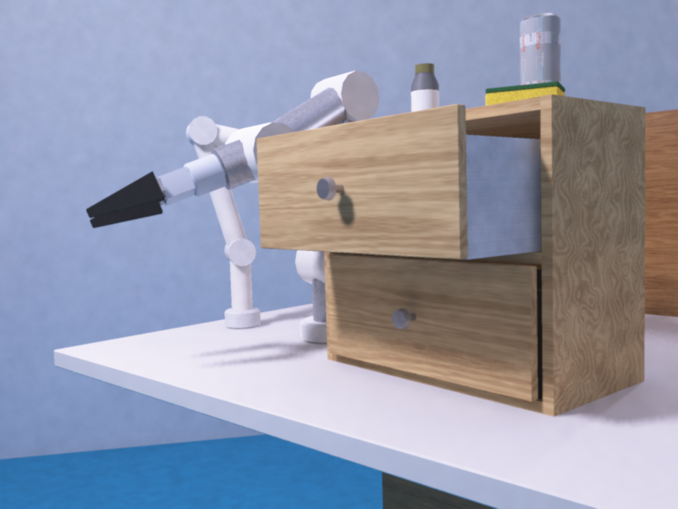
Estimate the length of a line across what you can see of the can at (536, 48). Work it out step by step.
True size ~ 5.2 cm
Endpoints: (520, 48), (560, 48)
Size in pixels = 560 - 520 = 40 px
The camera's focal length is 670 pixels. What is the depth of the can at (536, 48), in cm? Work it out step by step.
Depth = focal length * true size / size in pixels = 670 * 5.2 / 40 = 87.1 cm
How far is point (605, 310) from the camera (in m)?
0.808
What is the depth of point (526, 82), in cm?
90.8
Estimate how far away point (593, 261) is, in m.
0.786
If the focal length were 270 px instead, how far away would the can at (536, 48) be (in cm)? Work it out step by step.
Depth = focal length * true size / size in pixels = 270 * 5.2 / 40 = 35.1 cm
